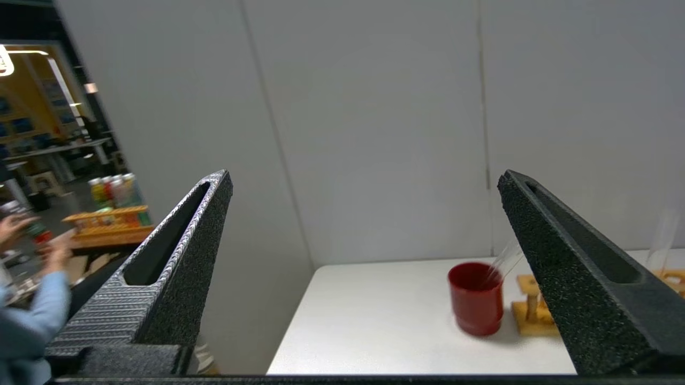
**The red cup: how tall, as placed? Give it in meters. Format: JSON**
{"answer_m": 0.081}

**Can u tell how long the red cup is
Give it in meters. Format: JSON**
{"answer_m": 0.111}

